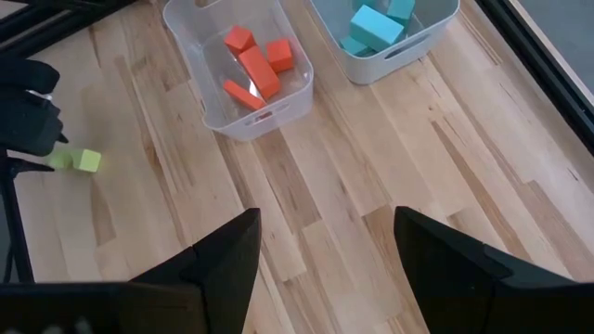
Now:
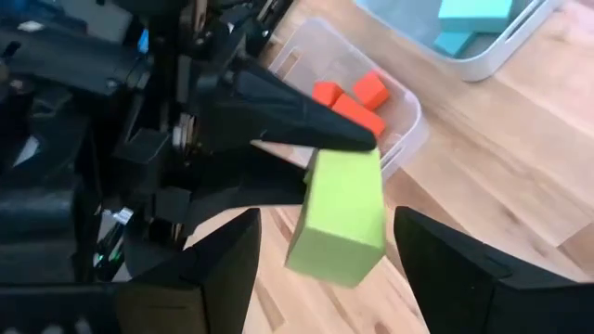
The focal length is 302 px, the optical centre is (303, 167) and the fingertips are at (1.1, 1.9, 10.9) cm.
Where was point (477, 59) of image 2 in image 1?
[363, 61]
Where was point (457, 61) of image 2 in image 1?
[350, 55]
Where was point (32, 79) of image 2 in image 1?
out of view
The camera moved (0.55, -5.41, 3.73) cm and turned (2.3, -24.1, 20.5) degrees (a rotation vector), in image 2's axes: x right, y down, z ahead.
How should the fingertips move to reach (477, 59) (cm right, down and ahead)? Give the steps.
Match in image 1: (363, 61)
Lens distortion: small
Corrected for the turn = (363, 61) rotated by (-2.3, 24.1, -20.5) degrees = (462, 17)
Shift in y = 17 - 59 = -42 px
Pixels from centre = 17 - 167 = -150 px
Depth = (focal length × move down - pixels from centre × move ahead) / shift = (302 × (-5.41) - (-150) × 3.73) / (-42) = (-1633.82 - (-559.5)) / (-42) = -1074.32 / (-42) = 25.6 cm
Right of the camera ≈ 15.0 cm
Down from the camera ≈ -9.2 cm
Offset = (right, down, depth) - fingertips = (15.0, -9.2, 25.6) - (1.1, 1.9, 10.9) = (13.9, -11.1, 14.7) cm
Would closing now pinch that exact spot? no
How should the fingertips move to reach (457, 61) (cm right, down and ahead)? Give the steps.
Match in image 1: (350, 55)
Lens distortion: small
Corrected for the turn = (350, 55) rotated by (-2.3, 24.1, -20.5) degrees = (444, 19)
Shift in y = 19 - 61 = -42 px
Pixels from centre = 19 - 167 = -148 px
Depth = (focal length × move down - pixels from centre × move ahead) / shift = (302 × (-5.41) - (-148) × 3.73) / (-42) = (-1633.82 - (-552.04)) / (-42) = -1081.78 / (-42) = 25.8 cm
Right of the camera = (x - centre x) × depth / focal length = (457 - 303) × 25.8 / 302 = 13.2 cm
Down from the camera = (y - centre y) × depth / focal length = (61 - 167) × 25.8 / 302 = -9.1 cm
Offset = (right, down, depth) - fingertips = (13.2, -9.1, 25.8) - (1.1, 1.9, 10.9) = (12.1, -11.0, 14.9) cm
Would closing now pinch that exact spot? no
